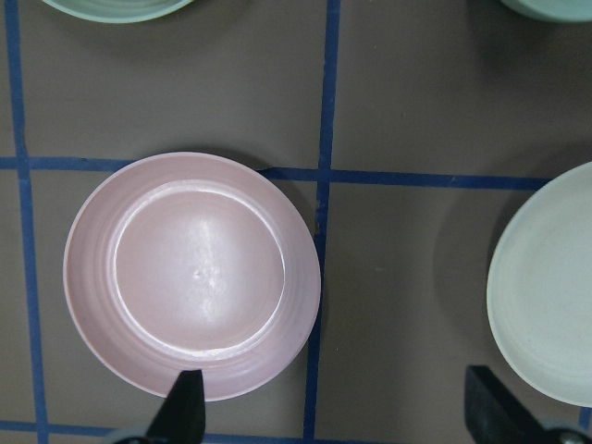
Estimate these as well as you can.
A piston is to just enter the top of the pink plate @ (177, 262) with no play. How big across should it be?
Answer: ~19.4 cm.
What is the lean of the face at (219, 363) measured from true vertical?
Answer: ~67°.
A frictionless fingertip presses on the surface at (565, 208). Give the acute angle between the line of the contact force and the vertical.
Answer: ~20°.
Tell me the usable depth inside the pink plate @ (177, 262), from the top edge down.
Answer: ~2.0 cm.
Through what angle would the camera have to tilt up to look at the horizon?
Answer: ~79°.
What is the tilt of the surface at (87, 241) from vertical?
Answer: ~63°.
